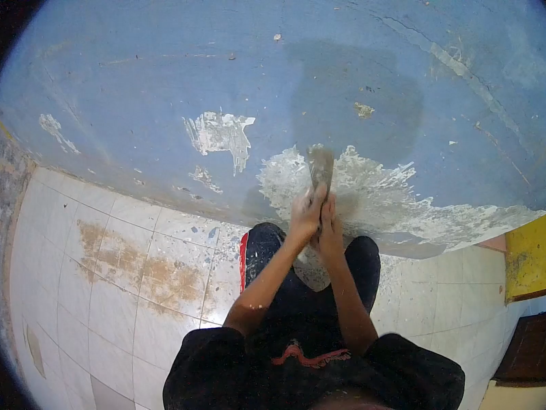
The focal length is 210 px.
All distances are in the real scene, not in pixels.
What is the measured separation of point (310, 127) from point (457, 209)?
0.463 metres

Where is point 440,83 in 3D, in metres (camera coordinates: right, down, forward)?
(0.202, -0.155, 0.165)

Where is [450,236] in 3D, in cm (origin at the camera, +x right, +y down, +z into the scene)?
(65.3, 11.4, 56.5)

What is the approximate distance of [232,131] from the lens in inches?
14.23

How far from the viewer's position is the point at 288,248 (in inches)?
15.56

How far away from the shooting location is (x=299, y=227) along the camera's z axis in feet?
1.280

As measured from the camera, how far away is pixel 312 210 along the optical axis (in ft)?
1.272

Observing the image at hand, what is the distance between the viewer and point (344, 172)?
40.8 cm

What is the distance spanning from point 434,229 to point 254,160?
0.616 metres

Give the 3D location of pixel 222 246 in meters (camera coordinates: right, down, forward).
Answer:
(-0.215, 0.173, 0.860)

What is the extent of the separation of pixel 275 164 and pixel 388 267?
0.836 metres

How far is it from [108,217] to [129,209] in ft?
0.480

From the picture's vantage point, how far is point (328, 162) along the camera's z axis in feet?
1.183

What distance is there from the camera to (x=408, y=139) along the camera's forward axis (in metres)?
0.274

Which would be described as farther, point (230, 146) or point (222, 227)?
point (222, 227)

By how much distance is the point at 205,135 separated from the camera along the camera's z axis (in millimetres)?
384

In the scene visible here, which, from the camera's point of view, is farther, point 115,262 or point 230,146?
point 115,262

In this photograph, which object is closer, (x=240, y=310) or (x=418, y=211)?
(x=240, y=310)

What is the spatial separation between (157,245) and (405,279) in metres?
1.222

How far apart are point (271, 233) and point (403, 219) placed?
42.8cm

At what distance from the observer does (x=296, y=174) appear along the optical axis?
17.82 inches
